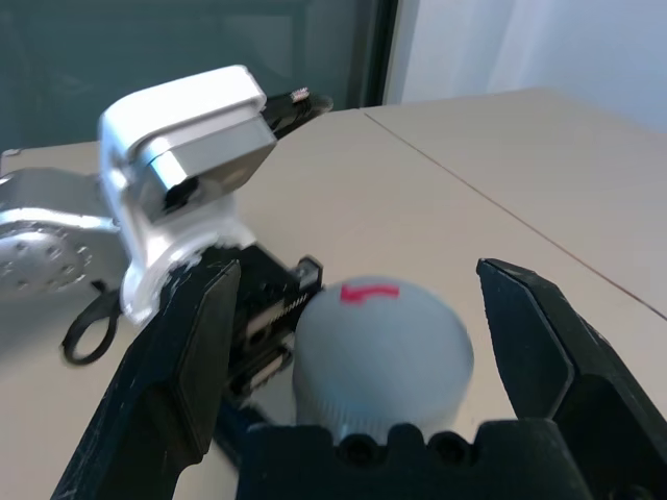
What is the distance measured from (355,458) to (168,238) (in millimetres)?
119

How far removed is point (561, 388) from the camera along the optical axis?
8.0cm

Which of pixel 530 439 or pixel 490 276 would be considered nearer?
pixel 530 439

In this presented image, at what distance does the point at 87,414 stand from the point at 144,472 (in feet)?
0.96

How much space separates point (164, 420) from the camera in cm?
7.4

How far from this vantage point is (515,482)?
0.175 feet

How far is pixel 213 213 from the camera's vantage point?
6.54 inches

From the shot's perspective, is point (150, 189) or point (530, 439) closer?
point (530, 439)

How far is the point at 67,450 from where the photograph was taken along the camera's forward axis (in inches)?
11.12

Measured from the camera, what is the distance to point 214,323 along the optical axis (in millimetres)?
97

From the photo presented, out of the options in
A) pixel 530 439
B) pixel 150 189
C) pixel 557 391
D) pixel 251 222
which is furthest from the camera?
pixel 251 222

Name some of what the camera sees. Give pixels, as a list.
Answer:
- cap (379, 354)

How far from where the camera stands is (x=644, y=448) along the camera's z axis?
0.07m

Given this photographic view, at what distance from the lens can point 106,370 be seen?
334 millimetres

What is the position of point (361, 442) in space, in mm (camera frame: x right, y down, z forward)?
(5, 29, 62)

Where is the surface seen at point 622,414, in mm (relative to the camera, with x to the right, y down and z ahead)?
(52, 29, 70)

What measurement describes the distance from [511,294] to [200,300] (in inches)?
3.08

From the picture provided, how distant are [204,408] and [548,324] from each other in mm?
77
